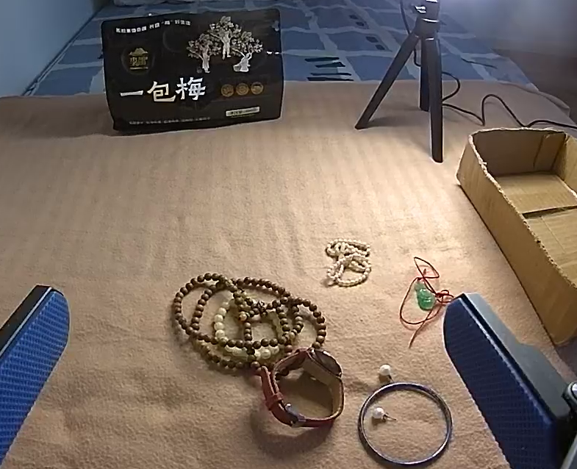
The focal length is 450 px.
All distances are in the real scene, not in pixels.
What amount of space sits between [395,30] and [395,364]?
869mm

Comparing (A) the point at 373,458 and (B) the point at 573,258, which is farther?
(B) the point at 573,258

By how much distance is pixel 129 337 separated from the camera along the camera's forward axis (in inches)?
13.74

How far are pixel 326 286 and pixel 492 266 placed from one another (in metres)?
0.170

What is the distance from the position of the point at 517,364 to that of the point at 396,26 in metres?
1.085

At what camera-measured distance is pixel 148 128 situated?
577 mm

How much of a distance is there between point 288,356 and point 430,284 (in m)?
0.157

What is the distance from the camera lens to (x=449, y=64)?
828 mm

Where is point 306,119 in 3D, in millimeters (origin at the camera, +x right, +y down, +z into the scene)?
(27, -160, 617)

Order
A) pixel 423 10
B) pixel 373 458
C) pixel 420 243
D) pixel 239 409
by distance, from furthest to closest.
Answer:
pixel 423 10
pixel 420 243
pixel 239 409
pixel 373 458

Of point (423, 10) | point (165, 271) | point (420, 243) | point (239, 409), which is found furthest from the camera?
point (423, 10)

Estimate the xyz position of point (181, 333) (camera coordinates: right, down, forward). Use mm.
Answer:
(-85, 82, 357)

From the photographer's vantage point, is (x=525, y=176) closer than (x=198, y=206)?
No

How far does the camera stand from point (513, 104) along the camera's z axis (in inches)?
27.21

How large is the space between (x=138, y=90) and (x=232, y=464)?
1.481ft

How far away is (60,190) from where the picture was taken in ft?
1.561

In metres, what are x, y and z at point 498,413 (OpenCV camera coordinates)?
(0.046, 0.040, 0.086)

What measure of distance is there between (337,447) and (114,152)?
43.4 cm

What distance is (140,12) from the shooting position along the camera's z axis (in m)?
1.033

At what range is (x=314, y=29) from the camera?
0.955 meters

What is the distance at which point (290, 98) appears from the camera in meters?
0.659

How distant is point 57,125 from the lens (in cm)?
57.6

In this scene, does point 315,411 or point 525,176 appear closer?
point 315,411
